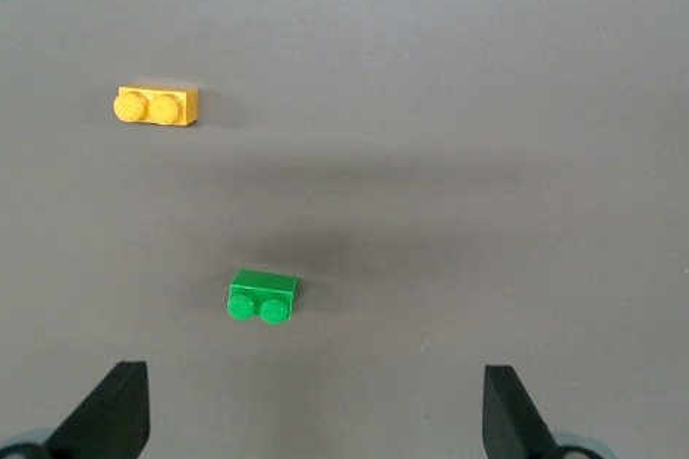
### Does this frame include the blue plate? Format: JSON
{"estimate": false}

### Where is the green two-stud brick seen at (263,296) left-right relative to the gripper fingers, and how far in centimetres? Format: JSON Use signs: + is right.
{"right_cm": -7.8}

### my fingertips and the yellow block: how far apart in centimetres? Format: JSON
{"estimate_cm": 39.8}

